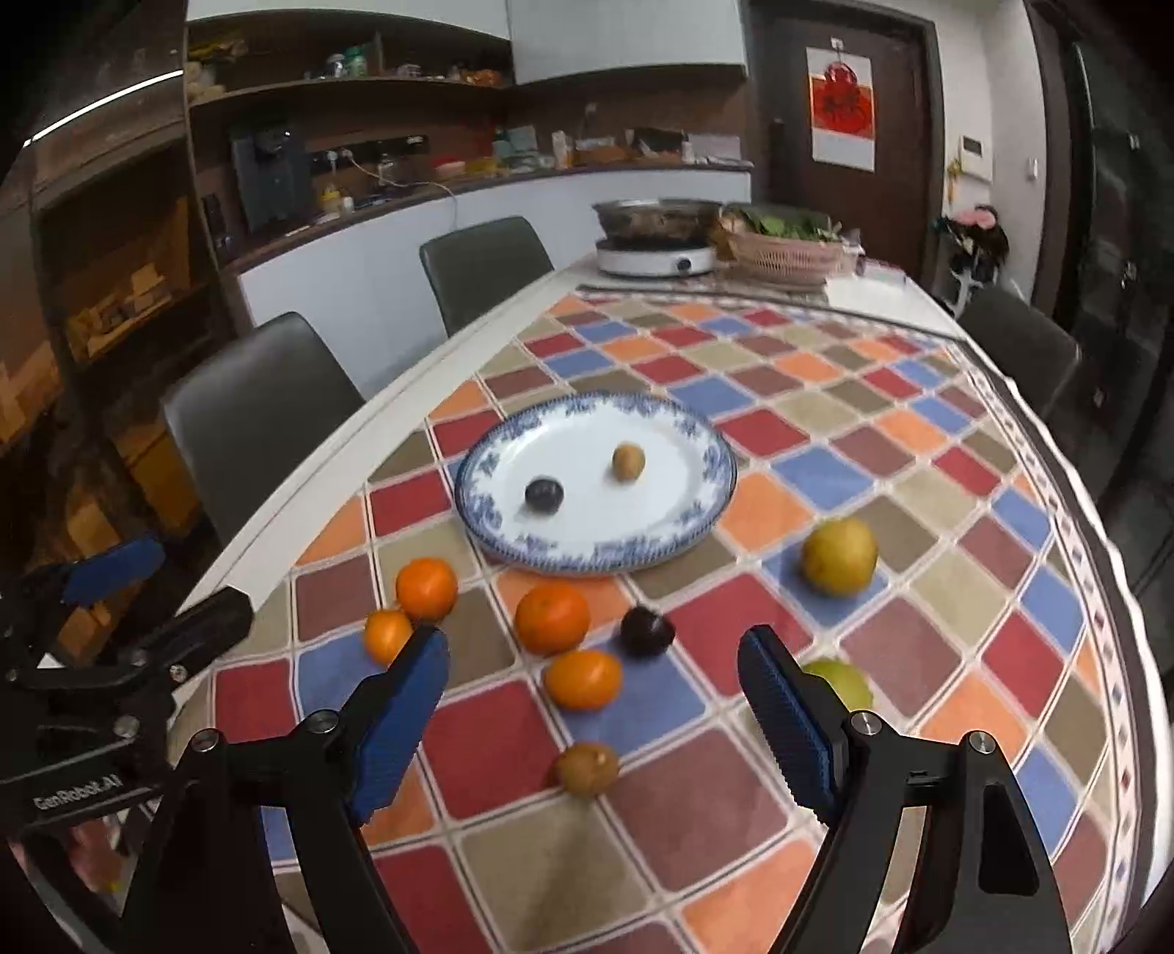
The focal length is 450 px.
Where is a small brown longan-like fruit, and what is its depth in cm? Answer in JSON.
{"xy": [588, 766], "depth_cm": 17.6}
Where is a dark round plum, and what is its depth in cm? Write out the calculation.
Pixel: (646, 634)
Edges: (621, 621), (667, 647)
Span in the image = √((667 − 621)² + (647 − 621)²) = 53 px
Physical span ≈ 2.8 cm
Distance = focal length × physical span / span in the image = 450 × 2.8 / 53 = 23.8 cm
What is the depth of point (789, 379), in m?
0.459
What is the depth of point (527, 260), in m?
0.994
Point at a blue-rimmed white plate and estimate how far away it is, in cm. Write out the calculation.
Pixel: (609, 525)
Edges: (456, 483), (734, 483)
Span in the image = 734 − 456 = 278 px
Physical span ≈ 21.4 cm
Distance = focal length × physical span / span in the image = 450 × 21.4 / 278 = 34.6 cm
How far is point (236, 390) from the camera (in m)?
0.618
